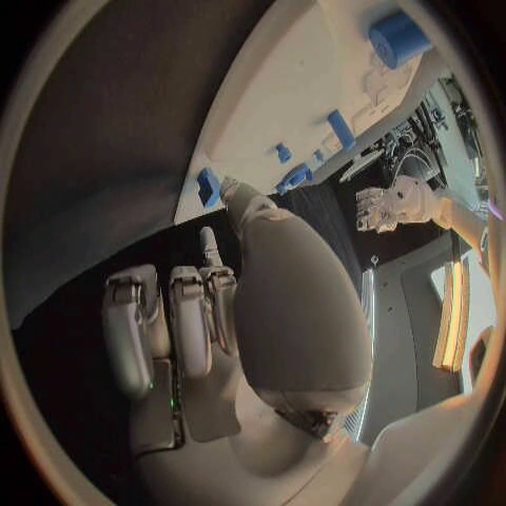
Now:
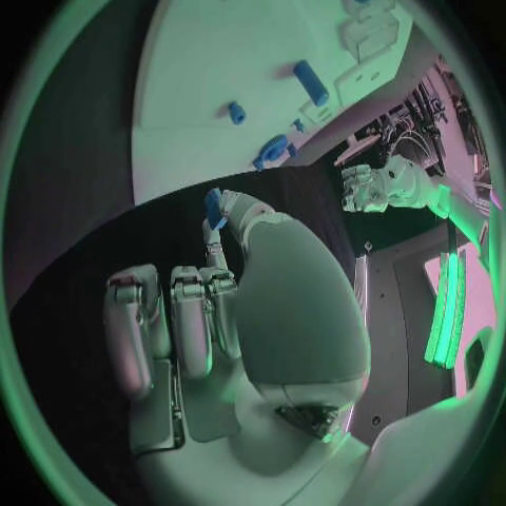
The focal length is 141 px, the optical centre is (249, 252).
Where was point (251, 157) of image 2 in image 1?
[275, 182]
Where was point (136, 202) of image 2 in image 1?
[176, 221]
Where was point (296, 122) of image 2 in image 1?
[316, 152]
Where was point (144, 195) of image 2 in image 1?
[185, 215]
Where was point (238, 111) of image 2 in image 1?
[287, 153]
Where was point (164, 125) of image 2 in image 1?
[228, 159]
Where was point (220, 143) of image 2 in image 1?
[257, 173]
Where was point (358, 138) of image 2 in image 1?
[363, 155]
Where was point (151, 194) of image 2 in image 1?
[191, 215]
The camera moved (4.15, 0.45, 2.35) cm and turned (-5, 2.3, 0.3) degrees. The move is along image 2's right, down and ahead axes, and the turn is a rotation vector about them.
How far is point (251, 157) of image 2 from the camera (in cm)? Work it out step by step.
Same point in image 1: (275, 182)
Lens distortion: too large to triangulate
Depth by eye ≈ 25.3 cm
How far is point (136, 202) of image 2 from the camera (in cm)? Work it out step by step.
Same point in image 1: (176, 221)
Lens distortion: too large to triangulate
Depth by eye ≈ 14.9 cm
